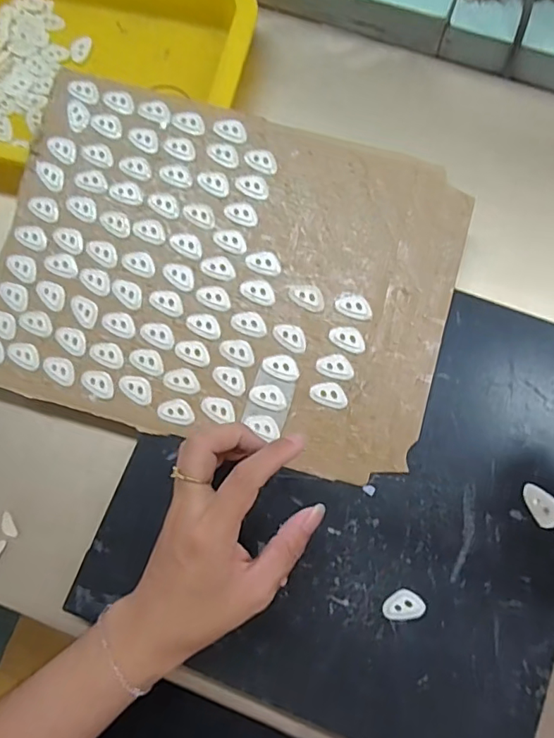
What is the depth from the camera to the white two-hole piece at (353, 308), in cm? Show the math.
Edges: (334, 302), (372, 312)
Actual size across the line of sight ≈ 2.7 cm
Size in the image = √((372 − 334)² + (312 − 302)²) = 39 px
Focal length ≈ 530 px
Depth = focal length × actual size / size in the image = 530 × 2.7 / 39 = 36.7 cm
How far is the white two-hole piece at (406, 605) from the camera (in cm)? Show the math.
Edges: (381, 606), (426, 606)
Actual size across the line of sight ≈ 2.9 cm
Size in the image = 426 − 381 = 45 px
Depth = focal length × actual size / size in the image = 530 × 2.9 / 45 = 34.2 cm
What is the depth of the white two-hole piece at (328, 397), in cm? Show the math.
Edges: (309, 389), (348, 402)
Actual size across the line of sight ≈ 2.8 cm
Size in the image = √((348 − 309)² + (402 − 389)²) = 41 px
Depth = focal length × actual size / size in the image = 530 × 2.8 / 41 = 36.2 cm
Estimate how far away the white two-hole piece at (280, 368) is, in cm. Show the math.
Edges: (262, 362), (299, 375)
Actual size across the line of sight ≈ 2.8 cm
Size in the image = √((299 − 262)² + (375 − 362)²) = 39 px
Depth = focal length × actual size / size in the image = 530 × 2.8 / 39 = 38.1 cm
